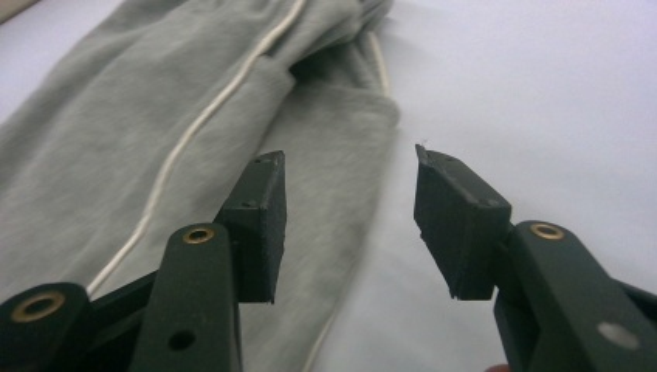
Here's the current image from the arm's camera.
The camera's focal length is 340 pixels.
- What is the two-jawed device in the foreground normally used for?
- It is normally used for grasping and holding objects.
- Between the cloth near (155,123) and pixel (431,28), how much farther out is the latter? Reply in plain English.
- Compared with the cloth near (155,123), pixel (431,28) is farther from the lens by 1.8 inches.
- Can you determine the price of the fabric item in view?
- The price of the fabric item cannot be determined from this photo.
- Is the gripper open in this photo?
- Yes, there is a clear gap between the two jaws of the gripper.
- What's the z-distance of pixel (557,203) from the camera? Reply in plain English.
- The z-distance from the camera to pixel (557,203) is 5.8 inches.
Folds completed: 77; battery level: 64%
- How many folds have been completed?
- A total of 77 folds have been completed.
